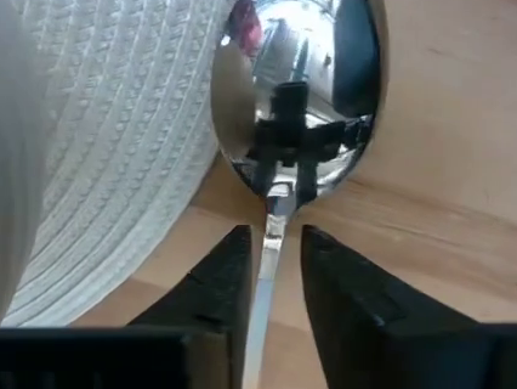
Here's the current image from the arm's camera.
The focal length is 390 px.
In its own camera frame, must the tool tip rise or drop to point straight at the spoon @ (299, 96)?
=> Up.
